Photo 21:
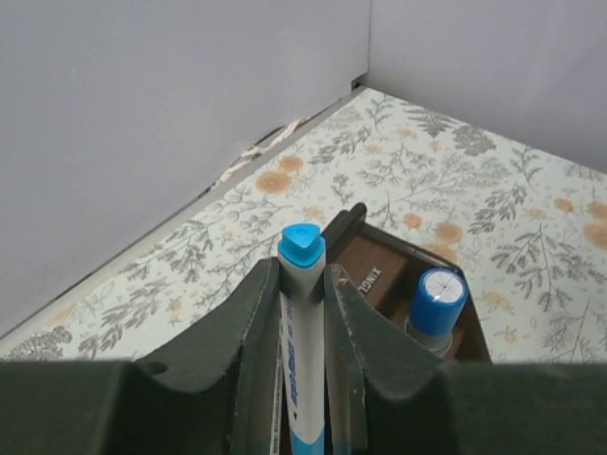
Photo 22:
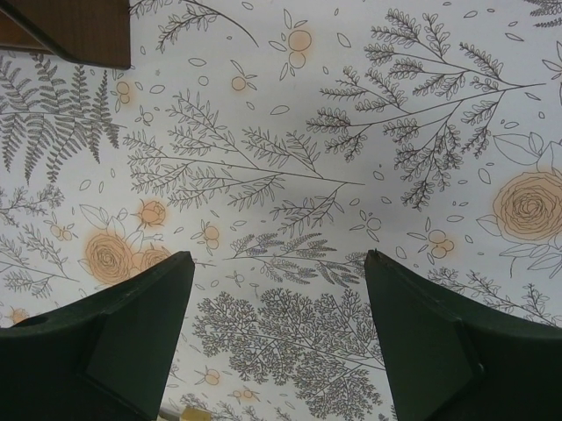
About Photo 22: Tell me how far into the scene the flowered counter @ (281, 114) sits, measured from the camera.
203 mm
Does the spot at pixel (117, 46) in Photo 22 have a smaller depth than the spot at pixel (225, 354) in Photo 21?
no
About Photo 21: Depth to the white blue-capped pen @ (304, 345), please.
165 mm
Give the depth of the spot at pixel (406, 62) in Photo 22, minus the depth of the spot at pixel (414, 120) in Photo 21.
-504 mm
